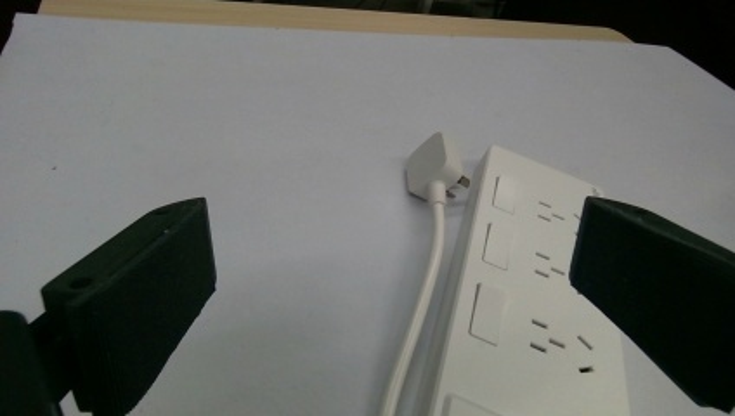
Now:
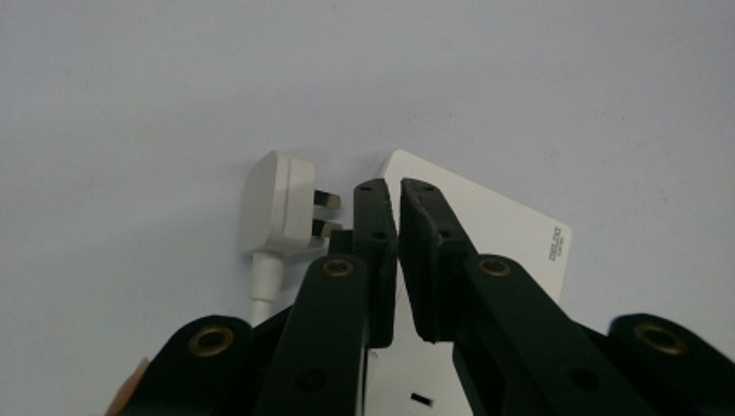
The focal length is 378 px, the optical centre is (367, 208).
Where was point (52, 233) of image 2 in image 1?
[305, 177]
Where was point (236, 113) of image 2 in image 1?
[392, 134]
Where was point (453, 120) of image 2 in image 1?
[513, 148]
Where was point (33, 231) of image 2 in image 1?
[295, 175]
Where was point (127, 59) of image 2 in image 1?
[331, 106]
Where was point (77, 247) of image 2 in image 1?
[319, 185]
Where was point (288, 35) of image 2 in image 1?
[412, 104]
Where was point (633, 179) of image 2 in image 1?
[630, 186]
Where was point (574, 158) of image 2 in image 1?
[590, 173]
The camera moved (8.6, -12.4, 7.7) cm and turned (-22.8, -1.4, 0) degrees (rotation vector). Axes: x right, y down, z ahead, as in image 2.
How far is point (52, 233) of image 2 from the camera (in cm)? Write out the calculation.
Same point in image 1: (305, 177)
Lens distortion: small
With the camera's turn undone = (305, 177) rotated by (22.8, 1.4, 0) degrees = (308, 12)
Disparity in x = 308 - 52 = 256 px
Pixels from centre = 308 - 367 = -59 px
Depth = (focal length × move right - pixels from centre × move ahead) / disparity = (378 × 8.6 - (-59) × 7.7) / 256 = (3250.8 - (-454.3)) / 256 = 3705.1 / 256 = 14.5 cm
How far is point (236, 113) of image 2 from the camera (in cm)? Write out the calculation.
Same point in image 1: (392, 134)
Lens distortion: small
With the camera's turn undone = (392, 134) rotated by (22.8, 1.4, 0) degrees = (407, -46)
Disparity in x = 407 - 236 = 171 px
Pixels from centre = 407 - 367 = 40 px
Depth = (focal length × move right - pixels from centre × move ahead) / disparity = (378 × 8.6 - 40 × 7.7) / 171 = (3250.8 - 308) / 171 = 2942.8 / 171 = 17.2 cm
